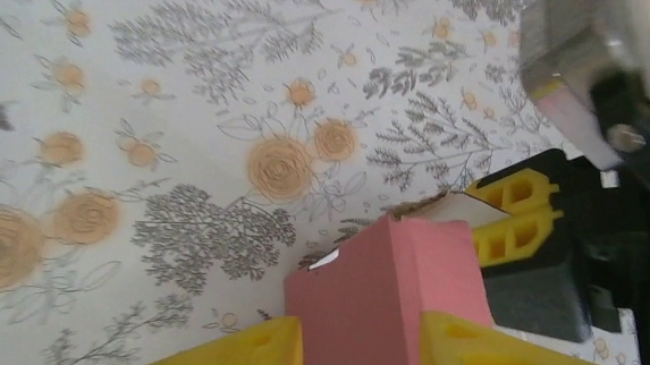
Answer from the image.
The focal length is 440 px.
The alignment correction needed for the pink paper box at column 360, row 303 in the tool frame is 0.2 cm to the right and 3.6 cm down.
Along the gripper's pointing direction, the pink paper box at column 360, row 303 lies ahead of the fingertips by 4.9 cm.
